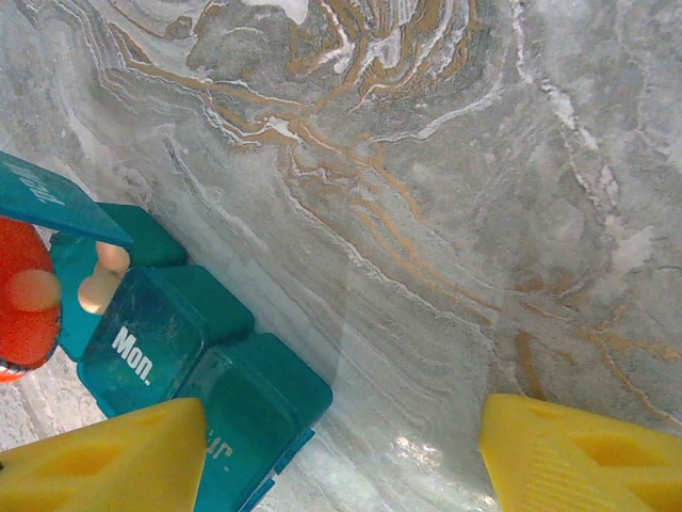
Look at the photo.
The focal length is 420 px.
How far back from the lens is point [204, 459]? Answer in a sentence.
I'd estimate 0.092 metres.
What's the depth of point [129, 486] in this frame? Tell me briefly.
Roughly 0.062 metres.
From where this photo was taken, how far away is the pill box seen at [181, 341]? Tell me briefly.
About 0.096 metres.
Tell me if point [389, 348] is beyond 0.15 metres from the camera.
No
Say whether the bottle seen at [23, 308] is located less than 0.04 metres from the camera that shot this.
No
